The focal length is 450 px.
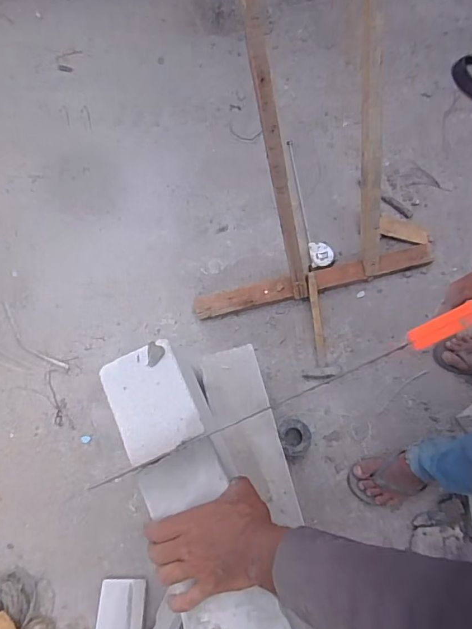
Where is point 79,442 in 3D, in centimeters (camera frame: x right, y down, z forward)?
(-39.3, 32.0, 114.7)

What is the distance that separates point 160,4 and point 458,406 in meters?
1.622

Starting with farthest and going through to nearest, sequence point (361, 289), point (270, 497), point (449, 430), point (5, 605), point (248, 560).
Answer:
point (361, 289) → point (449, 430) → point (5, 605) → point (270, 497) → point (248, 560)

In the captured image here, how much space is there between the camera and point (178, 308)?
123.1 centimetres

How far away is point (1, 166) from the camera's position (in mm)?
1363

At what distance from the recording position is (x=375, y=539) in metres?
1.073

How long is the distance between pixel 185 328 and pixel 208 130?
65.2 centimetres

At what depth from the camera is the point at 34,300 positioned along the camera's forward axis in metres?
1.227

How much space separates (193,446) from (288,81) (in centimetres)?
127.4

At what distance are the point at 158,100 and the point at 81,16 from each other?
0.464m

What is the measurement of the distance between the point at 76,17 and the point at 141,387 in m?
1.544

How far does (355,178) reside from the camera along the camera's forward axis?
1.344 metres

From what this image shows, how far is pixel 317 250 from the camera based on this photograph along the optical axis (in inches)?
49.49

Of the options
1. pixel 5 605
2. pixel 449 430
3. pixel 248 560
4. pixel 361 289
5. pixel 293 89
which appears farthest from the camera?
pixel 293 89

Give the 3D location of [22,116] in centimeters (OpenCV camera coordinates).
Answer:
(-68.7, -63.9, 143.6)

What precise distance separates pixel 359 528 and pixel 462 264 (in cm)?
76.0

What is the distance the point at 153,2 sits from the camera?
155.5 cm

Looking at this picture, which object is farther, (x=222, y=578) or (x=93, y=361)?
(x=93, y=361)

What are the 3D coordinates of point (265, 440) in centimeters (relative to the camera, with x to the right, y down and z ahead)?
(5.0, 21.0, 76.2)

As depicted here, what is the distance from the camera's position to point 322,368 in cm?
117.9

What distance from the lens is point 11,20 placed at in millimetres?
1544

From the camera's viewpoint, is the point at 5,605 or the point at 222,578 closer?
the point at 222,578
